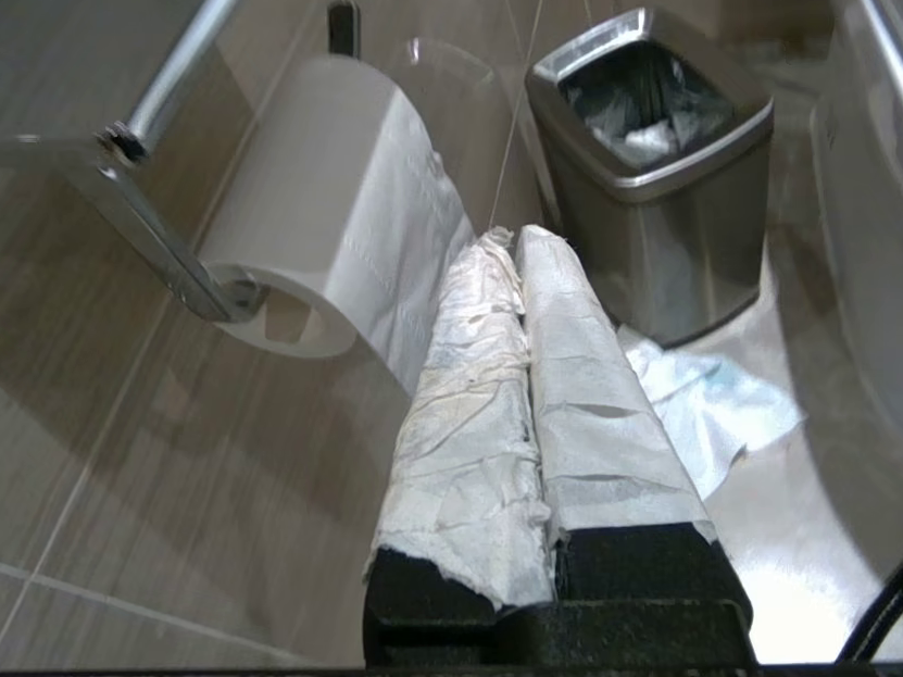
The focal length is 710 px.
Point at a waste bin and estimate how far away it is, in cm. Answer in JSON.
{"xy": [652, 167], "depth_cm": 64.1}
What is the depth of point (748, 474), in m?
0.736
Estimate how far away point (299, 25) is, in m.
0.369
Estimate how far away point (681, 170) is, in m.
0.631
